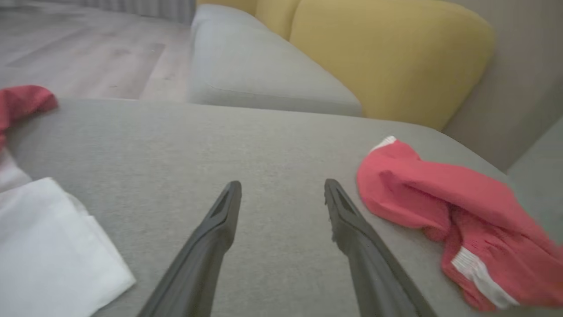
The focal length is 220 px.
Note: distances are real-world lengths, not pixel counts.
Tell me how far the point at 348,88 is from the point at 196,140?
2.582 feet

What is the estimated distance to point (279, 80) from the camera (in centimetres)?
66.3

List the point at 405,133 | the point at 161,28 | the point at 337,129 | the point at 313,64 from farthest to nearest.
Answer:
the point at 161,28 → the point at 313,64 → the point at 405,133 → the point at 337,129

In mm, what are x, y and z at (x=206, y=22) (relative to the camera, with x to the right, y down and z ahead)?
(-454, -888, 1288)

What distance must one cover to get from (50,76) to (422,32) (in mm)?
1702

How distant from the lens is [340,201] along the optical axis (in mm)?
87

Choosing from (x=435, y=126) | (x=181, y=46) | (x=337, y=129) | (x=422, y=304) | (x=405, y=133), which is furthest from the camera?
(x=181, y=46)

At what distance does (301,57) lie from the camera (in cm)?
100.4

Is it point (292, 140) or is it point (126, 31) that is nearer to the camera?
point (292, 140)

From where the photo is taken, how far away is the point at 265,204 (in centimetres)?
22.6

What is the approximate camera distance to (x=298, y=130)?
14.71 inches

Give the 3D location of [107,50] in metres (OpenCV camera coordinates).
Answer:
(-1.283, -0.866, 1.525)

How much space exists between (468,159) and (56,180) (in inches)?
27.54

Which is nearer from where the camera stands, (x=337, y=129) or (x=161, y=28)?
(x=337, y=129)

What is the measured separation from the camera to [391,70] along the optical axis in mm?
705

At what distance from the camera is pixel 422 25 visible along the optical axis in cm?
61.8

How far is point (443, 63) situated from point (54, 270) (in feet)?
2.92

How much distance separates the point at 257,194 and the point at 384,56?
754 millimetres

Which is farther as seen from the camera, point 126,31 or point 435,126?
point 126,31

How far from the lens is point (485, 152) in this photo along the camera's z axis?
0.73m

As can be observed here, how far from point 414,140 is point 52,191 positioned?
22.89 inches

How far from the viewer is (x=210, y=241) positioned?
7.2cm

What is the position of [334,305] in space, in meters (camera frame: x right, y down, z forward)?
(0.043, 0.111, 0.170)
